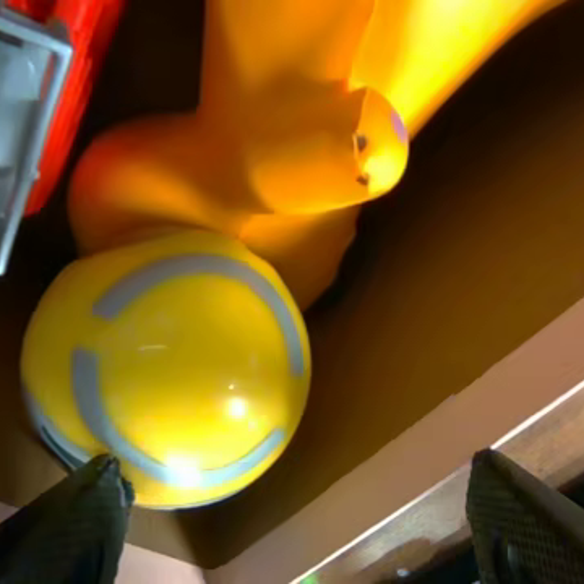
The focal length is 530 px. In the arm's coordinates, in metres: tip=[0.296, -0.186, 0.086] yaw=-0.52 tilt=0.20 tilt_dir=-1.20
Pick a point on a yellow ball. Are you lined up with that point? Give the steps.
Yellow ball: at (167, 354)
Where the gripper would land: (288, 432)
Gap right in the image: about -0.022 m
Gap up in the image: about 0.018 m
Image right, in the arm's axes = (cos(yaw), sin(yaw)) = (cos(-0.52), sin(-0.52)) = (0.868, -0.497)
Image up, in the arm's axes = (-sin(yaw), cos(yaw)) = (0.497, 0.868)
Move = gap right * image right + gap up * image up = -0.022 * (0.868, -0.497) + 0.018 * (0.497, 0.868) = (-0.010, 0.027) m
New position = tip + move = (0.296, -0.186) + (-0.010, 0.027) = (0.286, -0.159) m
Length of the move = sqrt((-0.010)^2 + 0.027^2) = 0.029 m
Lined up (within 0.02 m)? 0.029 >= 0.02, so no
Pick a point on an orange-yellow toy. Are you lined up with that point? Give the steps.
Orange-yellow toy: at (219, 192)
Where the gripper would land: (288, 432)
Gap right in the image: about -0.010 m
Gap up in the image: about 0.039 m
Image right, in the arm's axes = (cos(yaw), sin(yaw)) = (cos(-0.52), sin(-0.52)) = (0.868, -0.497)
Image up, in the arm's axes = (-sin(yaw), cos(yaw)) = (0.497, 0.868)
Move = gap right * image right + gap up * image up = -0.010 * (0.868, -0.497) + 0.039 * (0.497, 0.868) = (0.011, 0.039) m
New position = tip + move = (0.296, -0.186) + (0.011, 0.039) = (0.307, -0.147) m
Length of the move = sqrt(0.011^2 + 0.039^2) = 0.041 m
Lined up (within 0.02 m)? 0.041 >= 0.02, so no
